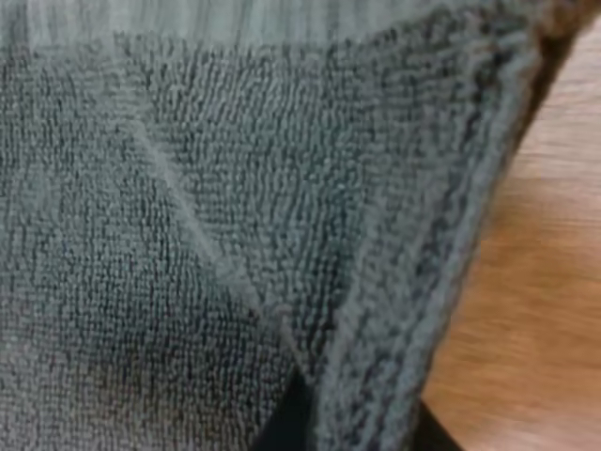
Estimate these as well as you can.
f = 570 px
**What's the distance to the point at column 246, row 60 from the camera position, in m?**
0.136 metres

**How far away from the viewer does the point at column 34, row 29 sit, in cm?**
14.5 centimetres

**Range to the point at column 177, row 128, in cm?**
14.2 centimetres

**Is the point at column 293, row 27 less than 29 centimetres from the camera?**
yes

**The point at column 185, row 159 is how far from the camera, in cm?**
14.2 centimetres

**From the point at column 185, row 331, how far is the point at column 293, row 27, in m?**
0.080 metres

